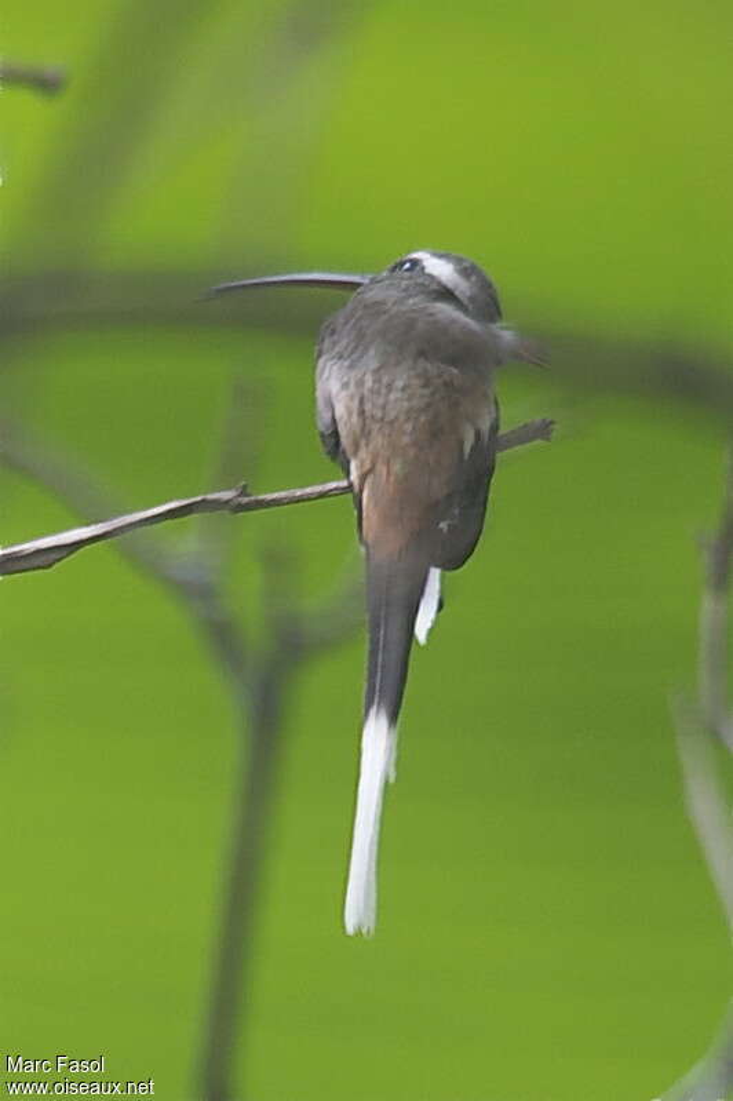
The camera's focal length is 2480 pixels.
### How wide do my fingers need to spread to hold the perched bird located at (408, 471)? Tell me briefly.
The perched bird located at (408, 471) has a width of 3.0 cm.

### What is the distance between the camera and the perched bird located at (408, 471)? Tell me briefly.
The distance between the lens and the perched bird located at (408, 471) is 44.8 cm.

